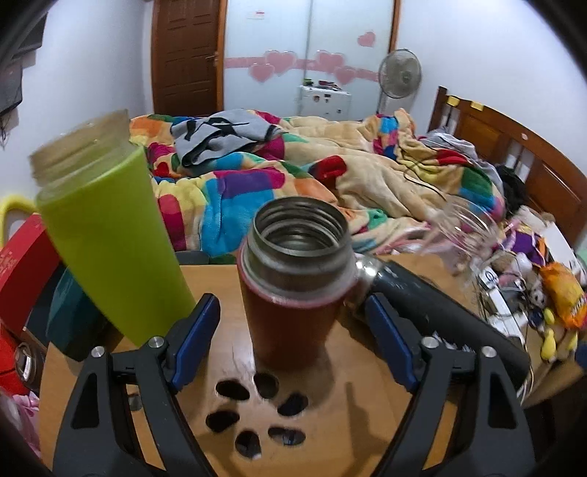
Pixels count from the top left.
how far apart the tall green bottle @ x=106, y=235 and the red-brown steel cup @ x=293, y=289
8.2 cm
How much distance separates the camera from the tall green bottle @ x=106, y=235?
6.7 cm
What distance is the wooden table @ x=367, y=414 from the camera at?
13.3 cm
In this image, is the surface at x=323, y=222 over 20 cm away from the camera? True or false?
False
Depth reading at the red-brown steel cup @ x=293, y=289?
9.3 cm
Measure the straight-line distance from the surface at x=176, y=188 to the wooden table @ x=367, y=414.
46.9 cm
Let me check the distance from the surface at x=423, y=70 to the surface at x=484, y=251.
191.2 cm
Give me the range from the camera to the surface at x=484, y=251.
15.5 cm
